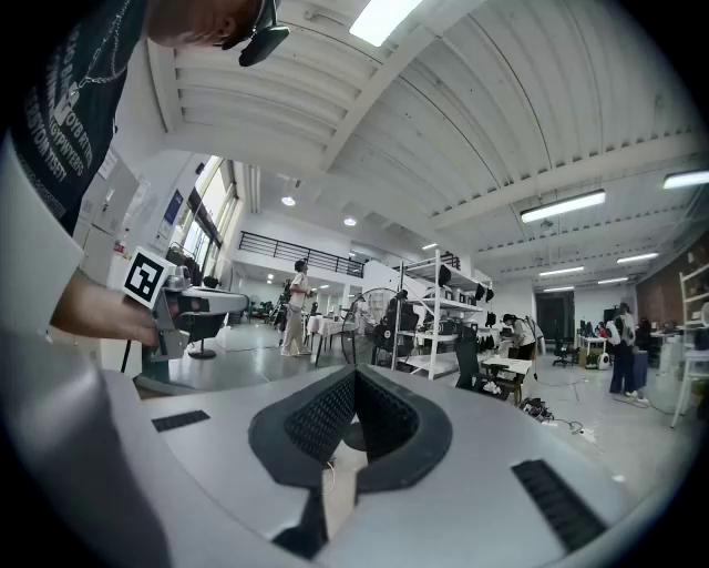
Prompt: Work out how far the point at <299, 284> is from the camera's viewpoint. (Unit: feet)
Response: Somewhere near 9.6ft.

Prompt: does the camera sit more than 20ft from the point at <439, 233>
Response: no

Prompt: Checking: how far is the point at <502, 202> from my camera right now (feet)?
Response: That's 5.5ft.

